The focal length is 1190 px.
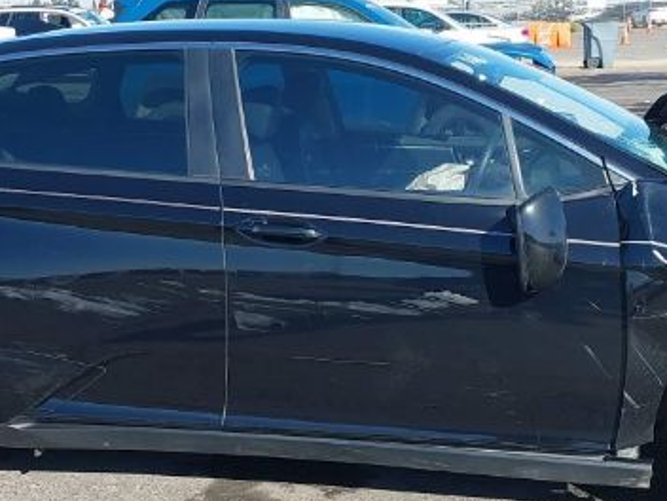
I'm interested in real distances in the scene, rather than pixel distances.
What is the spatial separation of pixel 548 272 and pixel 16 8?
26578mm

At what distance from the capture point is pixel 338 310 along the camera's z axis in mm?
3824

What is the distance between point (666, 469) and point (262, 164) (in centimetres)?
187

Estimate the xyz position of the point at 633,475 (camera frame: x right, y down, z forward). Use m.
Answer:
(0.97, 0.72, 3.81)

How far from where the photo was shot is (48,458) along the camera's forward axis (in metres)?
4.66

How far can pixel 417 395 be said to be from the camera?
3.85 m

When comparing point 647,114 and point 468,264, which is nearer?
point 468,264

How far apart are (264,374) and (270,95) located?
3.09 ft

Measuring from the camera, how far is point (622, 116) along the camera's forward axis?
464 cm

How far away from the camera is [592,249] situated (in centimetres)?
373

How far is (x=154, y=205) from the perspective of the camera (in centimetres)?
396

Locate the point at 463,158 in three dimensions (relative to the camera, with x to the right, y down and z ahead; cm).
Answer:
(42, -30, 388)

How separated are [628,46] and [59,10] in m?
18.1

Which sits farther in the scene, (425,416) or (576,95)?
(576,95)

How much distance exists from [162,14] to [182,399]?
1100 cm

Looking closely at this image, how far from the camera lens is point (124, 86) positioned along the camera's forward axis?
4.16m

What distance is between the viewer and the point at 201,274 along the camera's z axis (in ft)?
12.8

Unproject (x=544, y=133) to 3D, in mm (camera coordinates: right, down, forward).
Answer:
(683, -375, 3871)

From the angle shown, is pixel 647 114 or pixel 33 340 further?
pixel 647 114

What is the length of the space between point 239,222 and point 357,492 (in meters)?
1.13

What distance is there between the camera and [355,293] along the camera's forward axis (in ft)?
12.5
